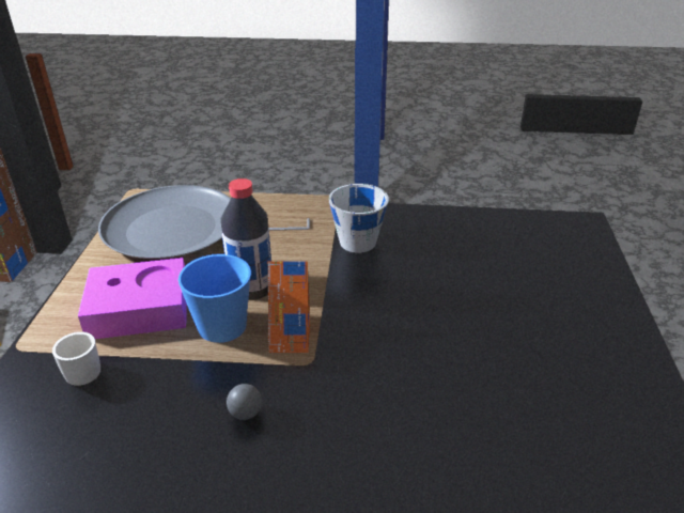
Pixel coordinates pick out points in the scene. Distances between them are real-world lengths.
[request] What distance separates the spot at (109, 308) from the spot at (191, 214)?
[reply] 30 centimetres
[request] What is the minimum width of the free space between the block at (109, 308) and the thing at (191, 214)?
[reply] 4 centimetres
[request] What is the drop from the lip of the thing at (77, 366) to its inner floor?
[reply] 4 centimetres
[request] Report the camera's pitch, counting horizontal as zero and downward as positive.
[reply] 35 deg
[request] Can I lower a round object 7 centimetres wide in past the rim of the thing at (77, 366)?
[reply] no
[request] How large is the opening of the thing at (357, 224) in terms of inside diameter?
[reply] 9 centimetres
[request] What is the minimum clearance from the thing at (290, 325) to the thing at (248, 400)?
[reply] 8 centimetres
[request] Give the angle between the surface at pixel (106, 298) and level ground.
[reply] 0 deg
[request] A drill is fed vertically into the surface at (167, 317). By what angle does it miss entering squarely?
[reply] 90 deg
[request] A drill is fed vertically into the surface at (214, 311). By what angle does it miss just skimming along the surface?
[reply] 9 deg
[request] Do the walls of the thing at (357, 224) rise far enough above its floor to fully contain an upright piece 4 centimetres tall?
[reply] yes
